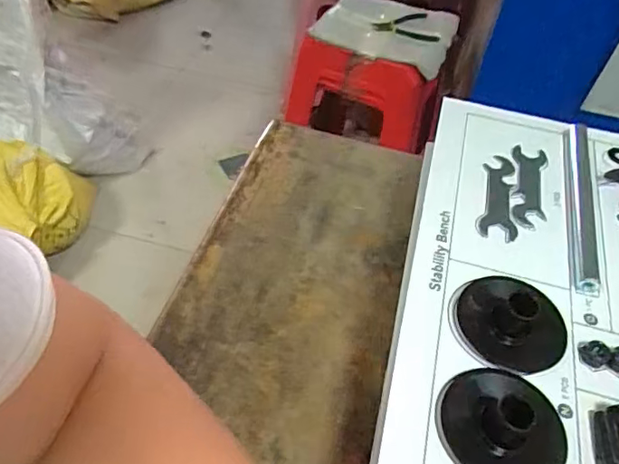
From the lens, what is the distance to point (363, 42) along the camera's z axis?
1179 millimetres

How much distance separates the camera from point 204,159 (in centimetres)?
163.2

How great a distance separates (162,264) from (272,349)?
3.405ft

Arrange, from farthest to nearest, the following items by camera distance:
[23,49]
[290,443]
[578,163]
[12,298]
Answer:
1. [23,49]
2. [578,163]
3. [290,443]
4. [12,298]

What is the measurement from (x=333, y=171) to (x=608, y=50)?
0.974 meters

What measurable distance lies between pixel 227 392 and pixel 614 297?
0.917ft

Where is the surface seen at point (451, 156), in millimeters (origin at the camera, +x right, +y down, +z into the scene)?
(121, -65, 466)

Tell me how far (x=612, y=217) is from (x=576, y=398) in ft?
0.538

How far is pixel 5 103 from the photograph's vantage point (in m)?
1.257

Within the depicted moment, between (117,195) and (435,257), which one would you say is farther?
(117,195)

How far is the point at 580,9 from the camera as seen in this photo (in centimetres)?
116.5

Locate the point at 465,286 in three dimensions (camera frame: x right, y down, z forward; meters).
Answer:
(0.108, 0.038, 0.377)

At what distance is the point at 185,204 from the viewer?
1459mm

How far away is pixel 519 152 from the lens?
466 mm

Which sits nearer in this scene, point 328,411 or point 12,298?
point 12,298

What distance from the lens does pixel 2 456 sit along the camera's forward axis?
0.243 metres

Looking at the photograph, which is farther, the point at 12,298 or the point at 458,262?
the point at 458,262

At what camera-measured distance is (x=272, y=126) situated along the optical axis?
0.597 m

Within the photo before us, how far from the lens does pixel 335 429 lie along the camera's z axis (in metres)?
0.382

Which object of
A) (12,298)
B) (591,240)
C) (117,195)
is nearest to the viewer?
(12,298)

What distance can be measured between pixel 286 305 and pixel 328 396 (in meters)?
0.082

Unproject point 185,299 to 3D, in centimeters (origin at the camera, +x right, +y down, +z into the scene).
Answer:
(-9.9, 5.4, 43.6)

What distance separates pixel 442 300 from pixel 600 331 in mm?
106
